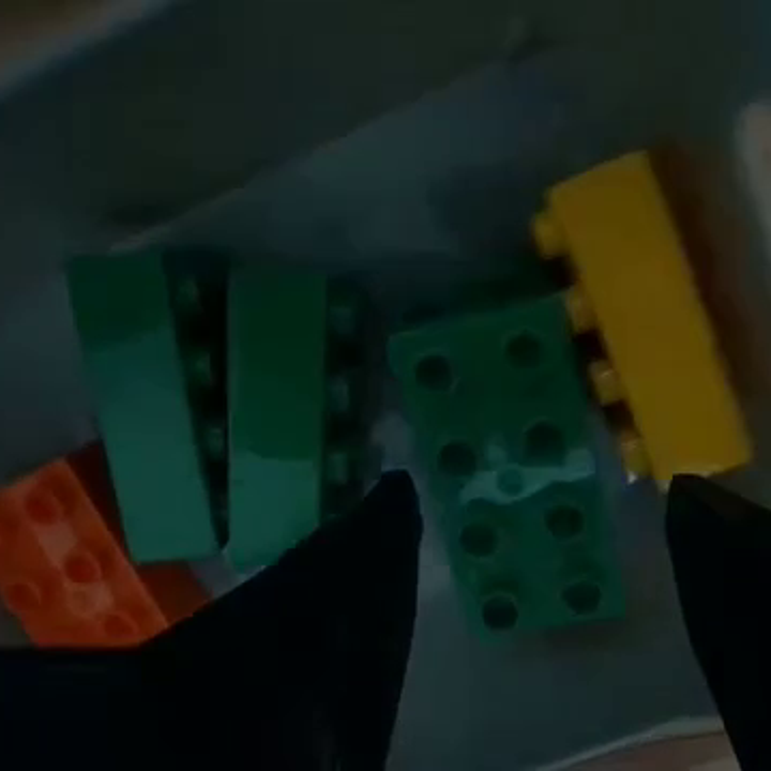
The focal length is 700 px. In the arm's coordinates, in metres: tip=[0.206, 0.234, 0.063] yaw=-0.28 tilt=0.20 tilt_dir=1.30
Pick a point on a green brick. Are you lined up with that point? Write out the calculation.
Green brick: at (495, 403)
Spot straight below the gripper: (545, 483)
Error right in the image ≈ -0.010 m
Error up in the image ≈ 0.015 m
Image right, in the arm's axes = (cos(yaw), sin(yaw)) = (cos(-0.28), sin(-0.28)) = (0.961, -0.276)
Image up, in the arm's axes = (-sin(yaw), cos(yaw)) = (0.276, 0.961)
Move = error right × image right + error up × image up = -0.010 × (0.961, -0.276) + 0.015 × (0.276, 0.961) = (-0.005, 0.017) m
Target = tip + move = (0.206, 0.234) + (-0.005, 0.017) = (0.201, 0.251) m
Length of the move = √((-0.005)² + 0.017²) = 0.018 m
Lined up (within 0.02 m)? 0.018 < 0.02, so yes
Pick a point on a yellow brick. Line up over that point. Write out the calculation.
Yellow brick: at (605, 223)
Spot straight below the gripper: (545, 483)
Error right in the image ≈ 0.011 m
Error up in the image ≈ 0.047 m
Image right, in the arm's axes = (cos(yaw), sin(yaw)) = (cos(-0.28), sin(-0.28)) = (0.961, -0.276)
Image up, in the arm's axes = (-sin(yaw), cos(yaw)) = (0.276, 0.961)
Move = error right × image right + error up × image up = 0.011 × (0.961, -0.276) + 0.047 × (0.276, 0.961) = (0.024, 0.042) m
Target = tip + move = (0.206, 0.234) + (0.024, 0.042) = (0.230, 0.276) m
Length of the move = √(0.024² + 0.042²) = 0.048 m
Lined up before moving (within 0.02 m)? 0.048 ≥ 0.02, so no
